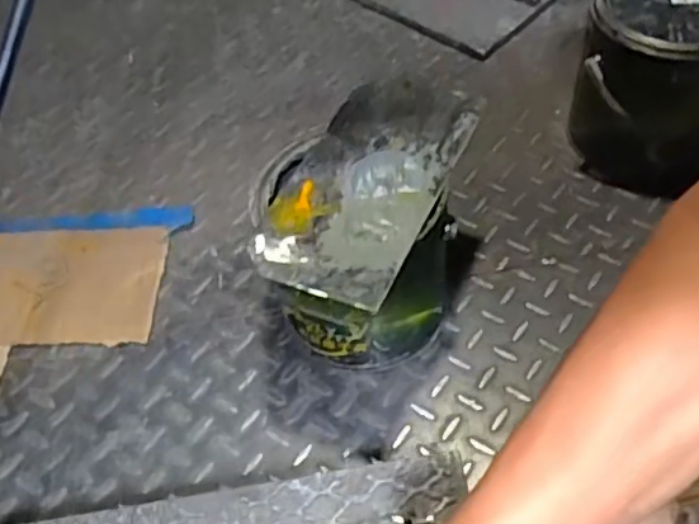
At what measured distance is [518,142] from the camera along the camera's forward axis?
32.08 inches

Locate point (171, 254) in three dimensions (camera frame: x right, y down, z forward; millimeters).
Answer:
(-186, -8, 763)

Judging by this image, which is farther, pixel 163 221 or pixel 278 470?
pixel 163 221

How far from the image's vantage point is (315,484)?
0.49 m

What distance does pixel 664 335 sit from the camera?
0.30m

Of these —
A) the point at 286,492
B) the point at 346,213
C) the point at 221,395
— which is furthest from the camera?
the point at 221,395

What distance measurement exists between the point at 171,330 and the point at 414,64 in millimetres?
461

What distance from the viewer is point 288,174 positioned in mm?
602

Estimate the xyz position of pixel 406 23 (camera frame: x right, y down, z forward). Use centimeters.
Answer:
(7.7, -31.9, 97.3)

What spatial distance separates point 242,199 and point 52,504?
357mm

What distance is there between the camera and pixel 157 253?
2.526 ft

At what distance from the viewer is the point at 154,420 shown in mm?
652

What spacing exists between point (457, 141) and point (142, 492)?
39.5 centimetres

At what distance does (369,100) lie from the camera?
2.086 ft

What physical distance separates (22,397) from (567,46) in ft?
2.45

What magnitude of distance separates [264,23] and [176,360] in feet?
1.68

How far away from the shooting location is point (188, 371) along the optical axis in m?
0.68

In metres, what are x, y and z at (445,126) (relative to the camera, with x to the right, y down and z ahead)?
(0.082, -0.116, 0.619)

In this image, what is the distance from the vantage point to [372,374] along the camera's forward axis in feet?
2.14

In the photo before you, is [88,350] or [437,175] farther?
[88,350]

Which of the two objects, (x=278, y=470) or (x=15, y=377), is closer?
(x=278, y=470)

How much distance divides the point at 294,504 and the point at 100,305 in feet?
1.18

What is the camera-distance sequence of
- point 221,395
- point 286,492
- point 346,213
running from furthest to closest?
point 221,395 → point 346,213 → point 286,492
